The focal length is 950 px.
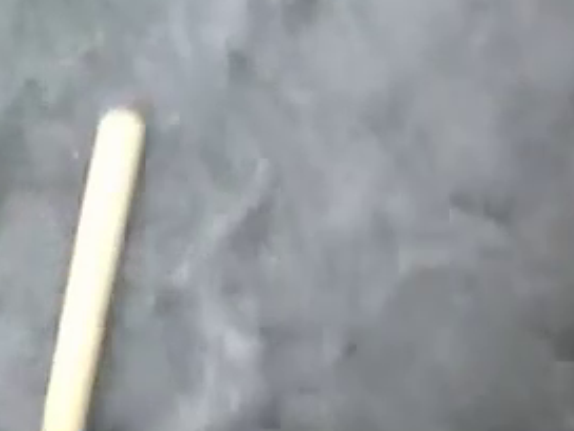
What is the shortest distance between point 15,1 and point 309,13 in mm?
35

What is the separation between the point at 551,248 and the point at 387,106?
0.097ft

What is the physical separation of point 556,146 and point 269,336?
0.044m

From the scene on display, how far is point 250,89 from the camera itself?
0.390 ft

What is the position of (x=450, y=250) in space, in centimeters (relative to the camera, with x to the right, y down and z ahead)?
(2.1, 0.5, 12.8)

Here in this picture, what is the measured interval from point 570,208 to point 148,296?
5.6 cm

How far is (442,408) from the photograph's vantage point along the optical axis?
0.131 m

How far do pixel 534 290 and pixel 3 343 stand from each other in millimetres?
70

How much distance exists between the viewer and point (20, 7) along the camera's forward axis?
0.112 m

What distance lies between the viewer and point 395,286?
0.127 metres

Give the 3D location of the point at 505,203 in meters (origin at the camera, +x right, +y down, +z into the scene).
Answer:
(0.028, -0.001, 0.129)

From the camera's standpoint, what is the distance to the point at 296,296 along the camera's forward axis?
12.4cm

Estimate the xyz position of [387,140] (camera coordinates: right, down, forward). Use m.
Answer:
(0.012, -0.009, 0.124)

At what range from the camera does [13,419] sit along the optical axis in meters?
0.117

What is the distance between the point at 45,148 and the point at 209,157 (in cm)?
2.0

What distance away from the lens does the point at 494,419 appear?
133mm

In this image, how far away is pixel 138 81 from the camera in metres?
0.116

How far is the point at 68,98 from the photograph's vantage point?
4.49 inches
